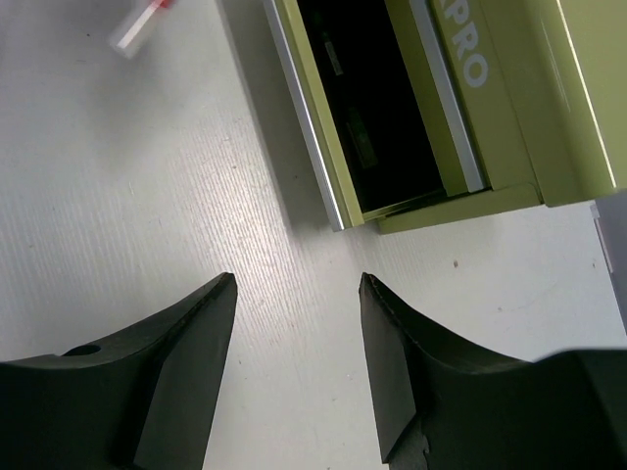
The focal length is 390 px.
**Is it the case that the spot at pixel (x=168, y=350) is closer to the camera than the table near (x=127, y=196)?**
Yes.

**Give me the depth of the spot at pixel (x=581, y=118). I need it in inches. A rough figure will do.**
Around 7 inches.

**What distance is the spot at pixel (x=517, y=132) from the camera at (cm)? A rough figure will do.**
Around 20 centimeters.

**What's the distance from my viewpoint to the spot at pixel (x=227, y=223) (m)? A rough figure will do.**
Around 0.32 meters.

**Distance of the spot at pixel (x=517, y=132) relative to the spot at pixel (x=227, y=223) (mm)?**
Around 219 millimeters.

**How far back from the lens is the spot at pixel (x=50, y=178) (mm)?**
Around 278 millimeters.

